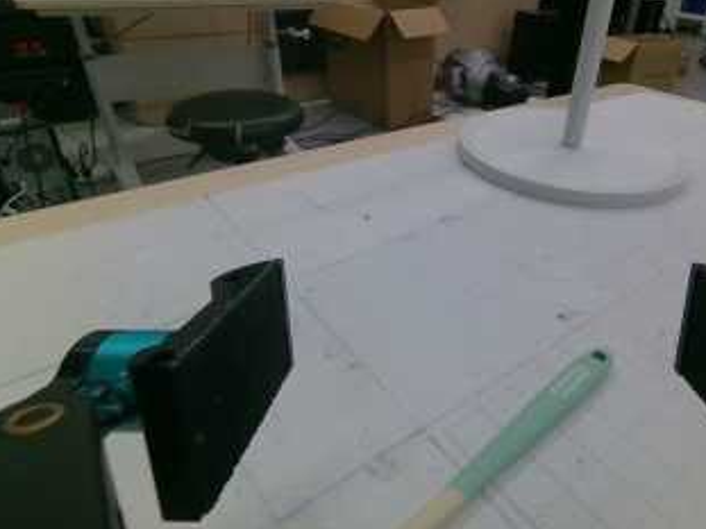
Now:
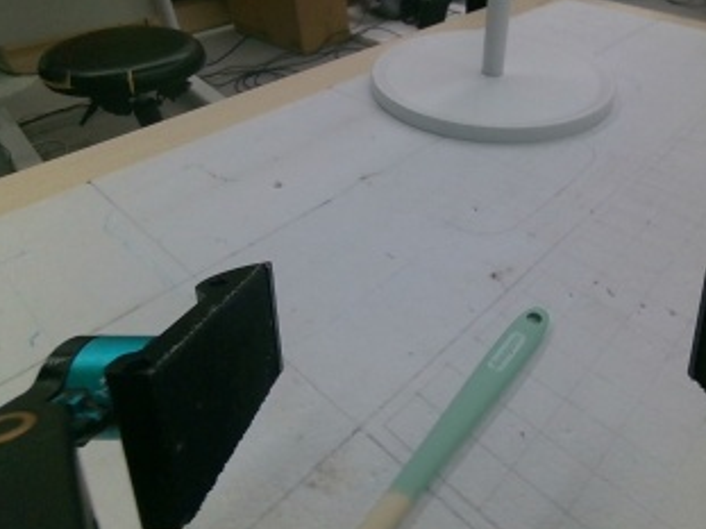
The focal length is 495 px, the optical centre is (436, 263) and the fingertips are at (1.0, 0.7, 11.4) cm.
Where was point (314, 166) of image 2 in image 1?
[400, 206]
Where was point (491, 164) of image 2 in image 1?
[565, 222]
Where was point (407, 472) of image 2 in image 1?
[464, 475]
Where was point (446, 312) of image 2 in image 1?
[512, 341]
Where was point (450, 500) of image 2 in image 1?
[504, 508]
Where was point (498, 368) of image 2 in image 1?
[560, 395]
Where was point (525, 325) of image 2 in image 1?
[589, 361]
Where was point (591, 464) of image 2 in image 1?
[649, 499]
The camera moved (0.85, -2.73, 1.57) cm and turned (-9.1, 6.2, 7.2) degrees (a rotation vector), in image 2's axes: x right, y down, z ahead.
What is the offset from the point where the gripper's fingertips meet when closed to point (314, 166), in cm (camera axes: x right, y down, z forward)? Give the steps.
Match in image 1: (400, 206)
Lens distortion: small
Without the rotation = (400, 206) rotated by (9.1, -6.2, -7.2) degrees = (331, 132)
Shift in y = 132 - 166 = -34 px
Pixels from centre = 132 - 263 = -131 px
Depth = (focal length * move down - pixels from centre * move ahead) / shift = (495 * (-2.73) - (-131) * 1.57) / (-34) = (-1351.35 - (-205.67)) / (-34) = -1145.68 / (-34) = 33.7 cm
Right of the camera = (x - centre x) * depth / focal length = (314 - 436) * 33.7 / 495 = -8.3 cm
Down from the camera = (y - centre y) * depth / focal length = (166 - 263) * 33.7 / 495 = -6.6 cm
Offset = (right, down, depth) - fingertips = (-8.3, -6.6, 33.7) - (1.0, 0.7, 11.4) = (-9.3, -7.3, 22.3) cm
Is that point where the fingertips would close? no
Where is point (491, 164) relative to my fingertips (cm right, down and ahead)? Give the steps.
Match in image 1: (565, 222)
Lens distortion: small
Without the rotation = (565, 222) rotated by (9.1, -6.2, -7.2) degrees = (501, 130)
Shift in y = 130 - 164 = -34 px
Pixels from centre = 130 - 263 = -133 px
Depth = (focal length * move down - pixels from centre * move ahead) / shift = (495 * (-2.73) - (-133) * 1.57) / (-34) = (-1351.35 - (-208.81)) / (-34) = -1142.54 / (-34) = 33.6 cm
Right of the camera = (x - centre x) * depth / focal length = (491 - 436) * 33.6 / 495 = 3.7 cm
Down from the camera = (y - centre y) * depth / focal length = (164 - 263) * 33.6 / 495 = -6.7 cm
Offset = (right, down, depth) - fingertips = (3.7, -6.7, 33.6) - (1.0, 0.7, 11.4) = (2.7, -7.4, 22.2) cm
Is that point where the fingertips would close? no
